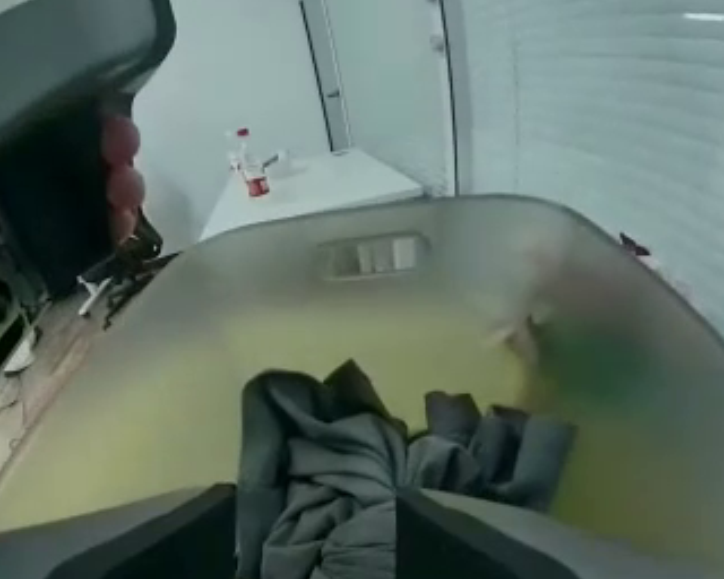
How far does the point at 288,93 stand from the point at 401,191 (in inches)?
74.74

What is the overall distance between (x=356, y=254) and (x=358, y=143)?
4.517 feet

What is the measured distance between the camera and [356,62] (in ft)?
3.835

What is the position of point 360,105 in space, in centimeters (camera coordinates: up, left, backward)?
(72.1, -1.0, -127.8)

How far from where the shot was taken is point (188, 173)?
2346 mm

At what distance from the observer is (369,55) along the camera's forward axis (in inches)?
39.55

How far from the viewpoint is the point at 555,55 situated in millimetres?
375

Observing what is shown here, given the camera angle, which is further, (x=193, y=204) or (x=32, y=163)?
(x=193, y=204)

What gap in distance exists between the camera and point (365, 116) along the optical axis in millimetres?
1264

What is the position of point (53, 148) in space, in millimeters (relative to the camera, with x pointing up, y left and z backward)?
(51, 102, -85)

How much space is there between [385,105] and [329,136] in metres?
1.614

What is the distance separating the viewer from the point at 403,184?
37.15 inches

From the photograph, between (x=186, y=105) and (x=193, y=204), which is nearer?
(x=186, y=105)

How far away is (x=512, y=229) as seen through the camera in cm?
23.4

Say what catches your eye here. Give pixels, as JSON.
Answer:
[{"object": "laundry", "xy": [329, 505]}]

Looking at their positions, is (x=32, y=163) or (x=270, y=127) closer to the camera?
(x=32, y=163)

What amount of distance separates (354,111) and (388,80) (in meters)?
0.500

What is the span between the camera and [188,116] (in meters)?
2.157
